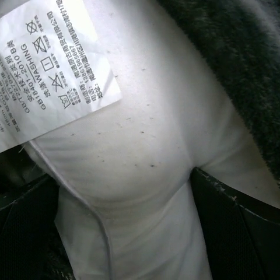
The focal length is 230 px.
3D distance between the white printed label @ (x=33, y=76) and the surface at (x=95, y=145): 43 millimetres
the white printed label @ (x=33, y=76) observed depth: 104 millimetres
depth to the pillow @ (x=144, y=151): 116 millimetres
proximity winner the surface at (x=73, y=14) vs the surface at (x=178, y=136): the surface at (x=73, y=14)
